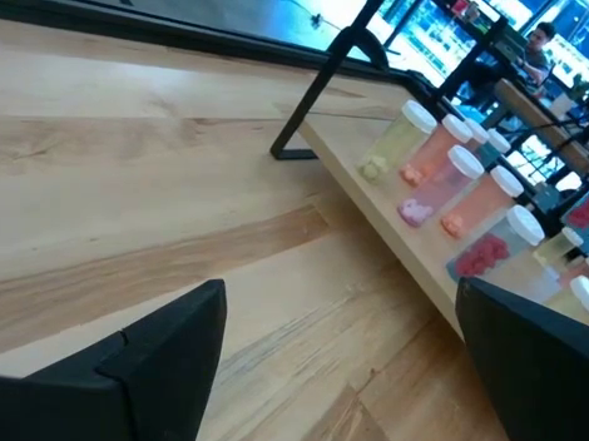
The pink bottle seen at [460, 168] lands on which side, right or left, if the image is flipped side-to-side? Answer: Left.
Would the horizontal pixel coordinate of the centre be smaller than that of the pink bottle seen at [460, 168]? Answer: Yes.
